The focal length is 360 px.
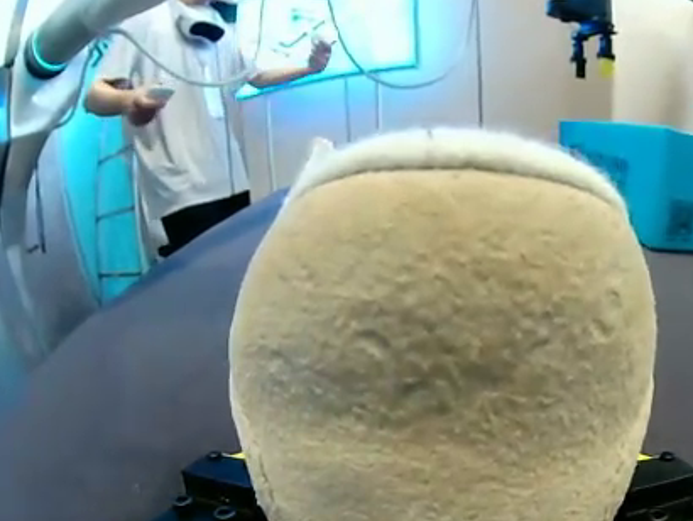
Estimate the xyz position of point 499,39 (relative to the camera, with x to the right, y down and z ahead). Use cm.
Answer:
(68.4, -117.7, 146.8)

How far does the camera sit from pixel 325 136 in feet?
6.154

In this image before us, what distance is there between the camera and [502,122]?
1642mm

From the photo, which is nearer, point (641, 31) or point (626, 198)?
point (626, 198)

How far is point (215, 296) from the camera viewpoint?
32.5 cm

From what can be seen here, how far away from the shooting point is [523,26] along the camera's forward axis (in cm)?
135.8

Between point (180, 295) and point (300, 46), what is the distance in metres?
1.743

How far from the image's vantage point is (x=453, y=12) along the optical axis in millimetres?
1484

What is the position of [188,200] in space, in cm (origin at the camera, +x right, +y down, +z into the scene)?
(-39.7, -15.4, 81.6)

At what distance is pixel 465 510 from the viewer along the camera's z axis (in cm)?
4.0

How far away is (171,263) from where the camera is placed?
0.467 m

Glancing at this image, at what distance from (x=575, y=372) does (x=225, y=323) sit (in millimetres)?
268

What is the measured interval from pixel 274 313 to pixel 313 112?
1962 mm

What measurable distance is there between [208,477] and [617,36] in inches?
75.29

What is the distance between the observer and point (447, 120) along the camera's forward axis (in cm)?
173.5

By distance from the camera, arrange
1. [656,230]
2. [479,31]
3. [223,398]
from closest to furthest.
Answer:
[223,398] < [656,230] < [479,31]

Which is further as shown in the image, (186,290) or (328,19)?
(328,19)

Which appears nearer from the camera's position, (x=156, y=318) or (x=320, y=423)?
(x=320, y=423)

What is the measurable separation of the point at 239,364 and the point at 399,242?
0.034 metres

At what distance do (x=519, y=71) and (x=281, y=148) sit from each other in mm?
1324

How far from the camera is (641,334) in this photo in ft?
0.128

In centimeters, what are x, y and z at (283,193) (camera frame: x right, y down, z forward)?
(-15.5, -15.9, 83.4)

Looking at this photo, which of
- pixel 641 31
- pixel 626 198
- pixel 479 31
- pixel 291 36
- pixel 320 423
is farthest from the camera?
pixel 291 36
